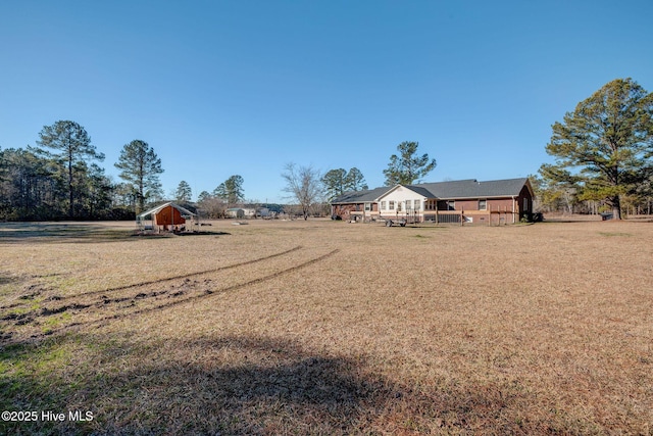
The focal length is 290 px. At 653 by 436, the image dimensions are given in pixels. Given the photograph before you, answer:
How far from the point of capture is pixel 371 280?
6.89m

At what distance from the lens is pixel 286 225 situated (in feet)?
105

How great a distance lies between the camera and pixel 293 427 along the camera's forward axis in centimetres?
225

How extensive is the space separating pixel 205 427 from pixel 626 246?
15.7 metres

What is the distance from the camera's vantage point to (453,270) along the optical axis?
789 cm

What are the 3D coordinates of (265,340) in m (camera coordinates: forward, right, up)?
(3.77, -0.79, -1.60)

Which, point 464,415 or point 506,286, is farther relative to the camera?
point 506,286

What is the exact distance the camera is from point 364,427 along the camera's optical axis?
88.5 inches

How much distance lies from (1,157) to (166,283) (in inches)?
2251

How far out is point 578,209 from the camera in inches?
2346

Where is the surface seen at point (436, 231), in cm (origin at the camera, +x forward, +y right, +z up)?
(2162, 822, -99)

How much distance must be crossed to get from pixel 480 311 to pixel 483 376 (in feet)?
6.76

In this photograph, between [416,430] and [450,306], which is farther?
[450,306]

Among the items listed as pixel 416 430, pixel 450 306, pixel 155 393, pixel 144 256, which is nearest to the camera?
pixel 416 430

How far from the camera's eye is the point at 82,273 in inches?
296

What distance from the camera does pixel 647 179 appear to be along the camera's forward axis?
1003 inches

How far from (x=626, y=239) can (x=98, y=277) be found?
20.7 metres

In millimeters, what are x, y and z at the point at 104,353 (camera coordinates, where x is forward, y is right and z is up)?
(3412, -2624, -1605)

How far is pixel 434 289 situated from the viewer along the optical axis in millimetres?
6070

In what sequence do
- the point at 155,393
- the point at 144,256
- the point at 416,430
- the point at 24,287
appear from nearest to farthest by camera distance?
the point at 416,430, the point at 155,393, the point at 24,287, the point at 144,256

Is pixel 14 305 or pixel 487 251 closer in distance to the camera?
pixel 14 305

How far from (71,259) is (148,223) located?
497 inches

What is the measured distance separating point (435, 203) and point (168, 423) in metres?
36.3
